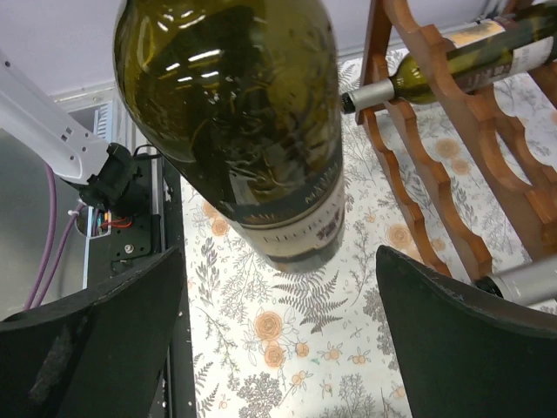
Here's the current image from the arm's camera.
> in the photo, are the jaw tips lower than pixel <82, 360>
No.
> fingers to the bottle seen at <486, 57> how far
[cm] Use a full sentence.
The Euclidean distance from the gripper fingertips to the bottle seen at <486, 57> is 41.6 cm.
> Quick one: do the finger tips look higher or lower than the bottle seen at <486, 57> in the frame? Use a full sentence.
In the frame, the finger tips appear lower than the bottle seen at <486, 57>.
